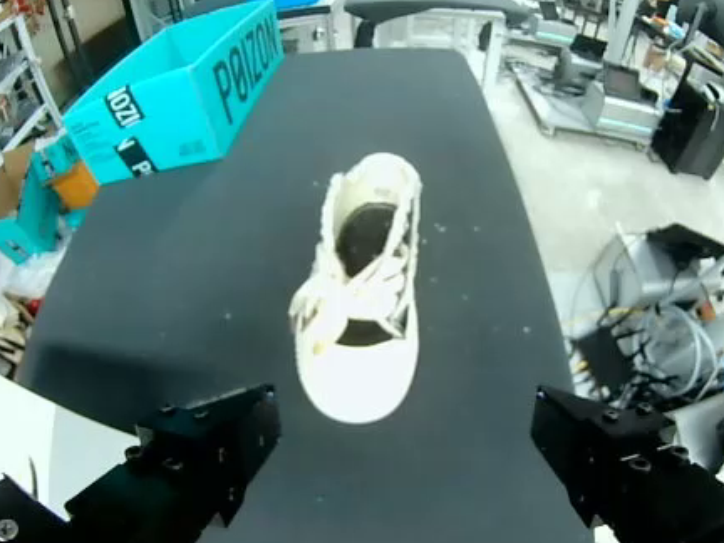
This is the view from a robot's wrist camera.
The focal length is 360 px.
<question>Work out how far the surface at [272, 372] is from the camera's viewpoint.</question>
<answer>approximately 29.9 cm</answer>
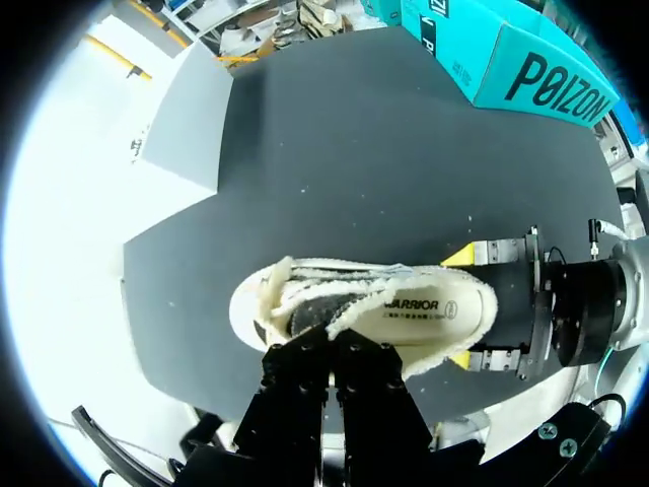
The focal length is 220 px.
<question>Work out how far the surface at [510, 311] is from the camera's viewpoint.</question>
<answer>approximately 17.7 cm</answer>
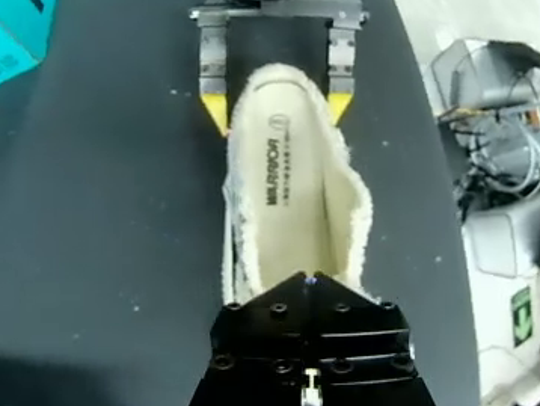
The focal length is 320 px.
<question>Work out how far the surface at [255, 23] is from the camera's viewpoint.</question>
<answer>approximately 28.1 cm</answer>
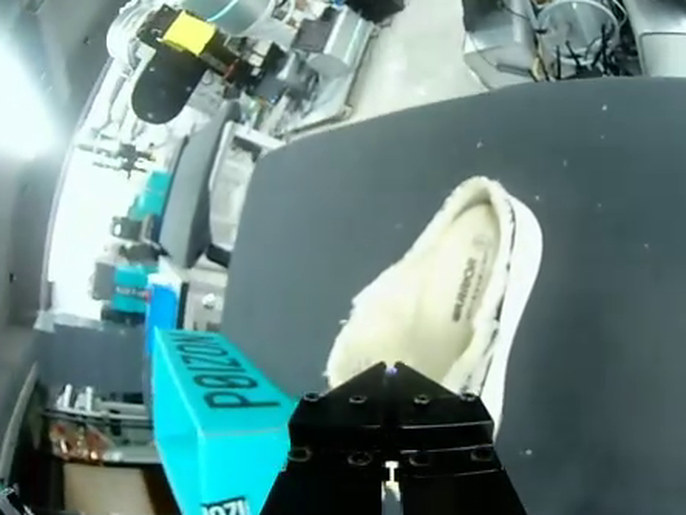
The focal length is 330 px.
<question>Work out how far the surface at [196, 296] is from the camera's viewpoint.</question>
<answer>approximately 130.1 cm</answer>
